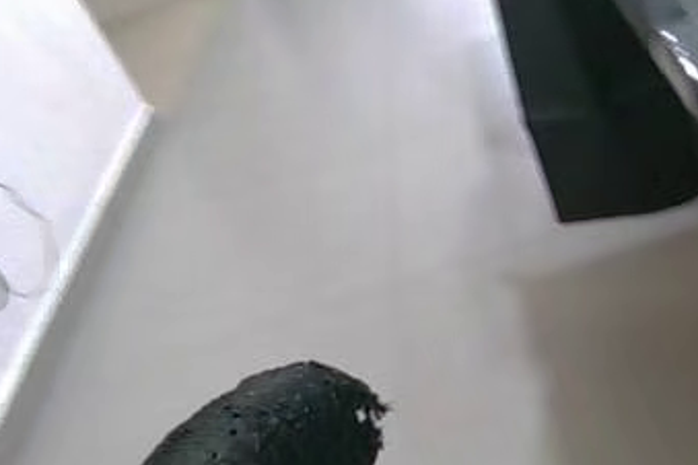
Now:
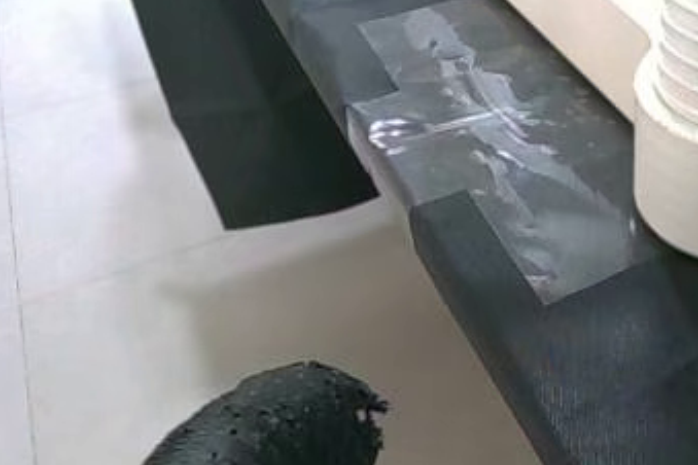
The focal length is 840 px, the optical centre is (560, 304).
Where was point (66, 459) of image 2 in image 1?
[421, 404]
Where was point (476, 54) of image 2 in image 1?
out of view
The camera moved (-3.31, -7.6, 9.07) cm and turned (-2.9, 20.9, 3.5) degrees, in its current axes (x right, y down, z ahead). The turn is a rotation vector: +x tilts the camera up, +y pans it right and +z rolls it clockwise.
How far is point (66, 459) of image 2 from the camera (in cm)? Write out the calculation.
Same point in image 1: (421, 404)
Lens distortion: small
Without the rotation = (421, 404) rotated by (2.9, -20.9, -3.5) degrees = (78, 391)
Parallax in y = 391 − 459 = -68 px
Pixels from centre = 391 − 304 = 87 px
Depth = (focal length × move down − pixels from centre × move ahead) ÷ parallax = (840 × (-7.6) − 87 × 9.07) ÷ (-68) = (-6384 − 789.09) ÷ (-68) = -7173.09 ÷ (-68) = 105.5 cm
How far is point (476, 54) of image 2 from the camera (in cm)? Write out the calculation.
Same point in image 1: out of view, so can't triangulate
Depth by eye ≈ 28.0 cm
